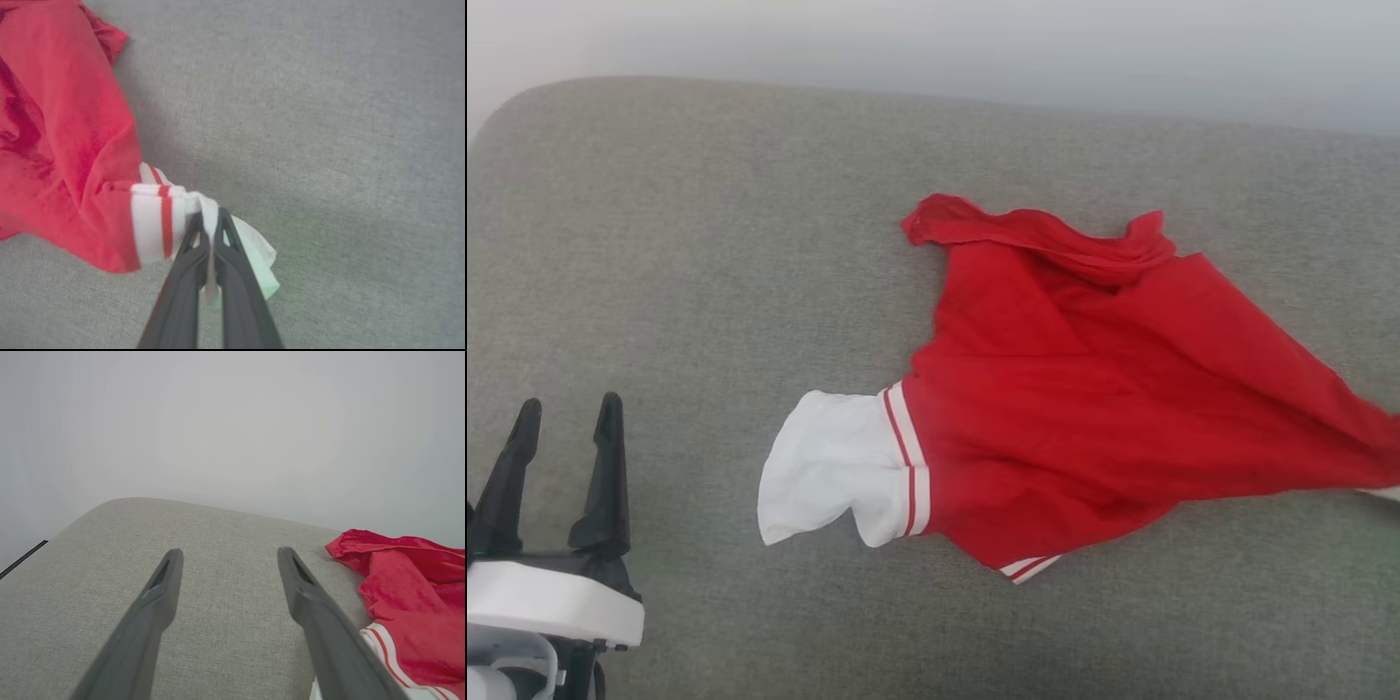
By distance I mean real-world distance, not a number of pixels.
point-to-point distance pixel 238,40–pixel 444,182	191 millimeters
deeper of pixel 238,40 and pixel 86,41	pixel 238,40
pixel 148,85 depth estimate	196 millimeters
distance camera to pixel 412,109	195 millimeters
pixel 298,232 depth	171 millimeters
